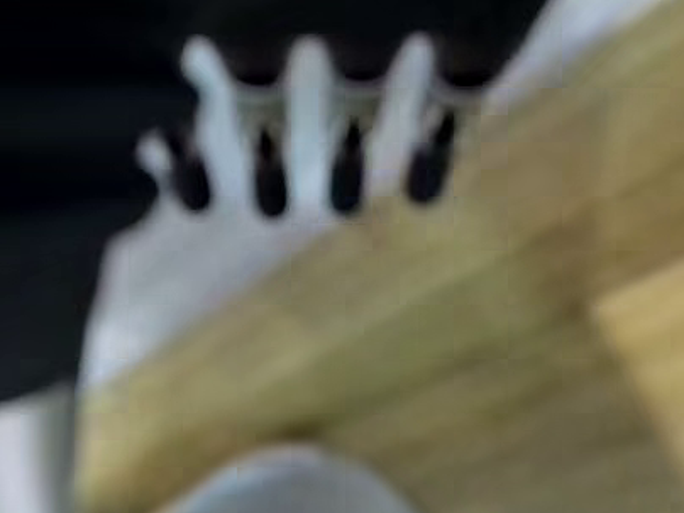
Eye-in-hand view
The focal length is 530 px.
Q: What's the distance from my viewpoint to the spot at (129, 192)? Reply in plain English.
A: Maybe 6.3 centimeters.
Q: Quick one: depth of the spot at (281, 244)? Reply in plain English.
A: Roughly 17.2 centimeters.
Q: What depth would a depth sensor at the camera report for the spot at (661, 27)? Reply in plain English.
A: I'd estimate 12.1 centimeters.
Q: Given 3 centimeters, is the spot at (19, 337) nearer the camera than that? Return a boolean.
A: false
